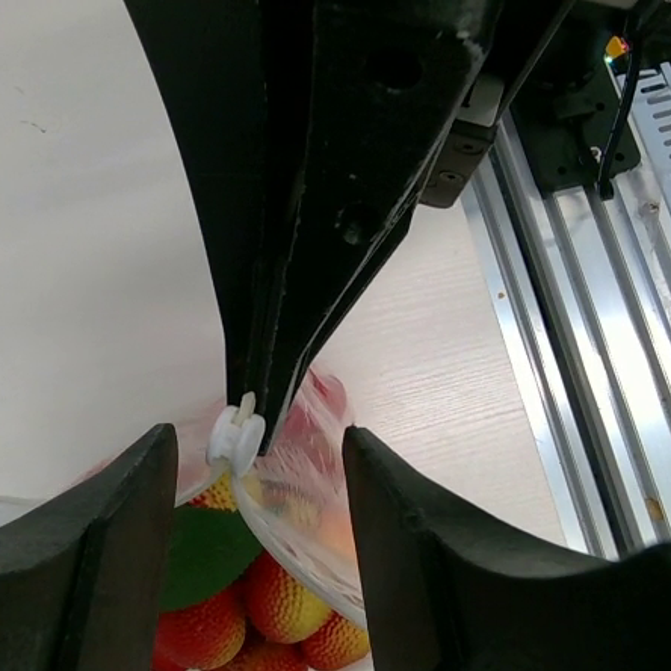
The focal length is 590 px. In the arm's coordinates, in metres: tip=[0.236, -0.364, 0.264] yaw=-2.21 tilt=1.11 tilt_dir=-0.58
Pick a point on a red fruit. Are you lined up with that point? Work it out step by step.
Red fruit: pixel (201, 635)
Going straight down, the gripper lands at: (265, 444)
Error right in the image ≈ -0.034 m
Error up in the image ≈ -0.063 m
Image right, in the arm's axes = (cos(yaw), sin(yaw)) = (cos(-2.21), sin(-2.21)) = (-0.597, -0.803)
Image up, in the arm's axes = (-sin(yaw), cos(yaw)) = (0.803, -0.597)
Move = error right × image right + error up × image up = -0.034 × (-0.597, -0.803) + (-0.063) × (0.803, -0.597) = (-0.030, 0.065) m
New position = tip + move = (0.236, -0.364) + (-0.030, 0.065) = (0.206, -0.299) m
Distance to move = √((-0.030)² + 0.065²) = 0.072 m
Lined up (within 0.02 m)? 0.072 ≥ 0.02, so no
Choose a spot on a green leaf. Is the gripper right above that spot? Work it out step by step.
Green leaf: pixel (212, 543)
Going straight down, the gripper lands at: (265, 444)
Error right in the image ≈ -0.027 m
Error up in the image ≈ -0.027 m
Image right, in the arm's axes = (cos(yaw), sin(yaw)) = (cos(-2.21), sin(-2.21)) = (-0.597, -0.803)
Image up, in the arm's axes = (-sin(yaw), cos(yaw)) = (0.803, -0.597)
Move = error right × image right + error up × image up = -0.027 × (-0.597, -0.803) + (-0.027) × (0.803, -0.597) = (-0.006, 0.038) m
New position = tip + move = (0.236, -0.364) + (-0.006, 0.038) = (0.230, -0.326) m
Distance to move = √((-0.006)² + 0.038²) = 0.038 m
Lined up (within 0.02 m)? 0.038 ≥ 0.02, so no
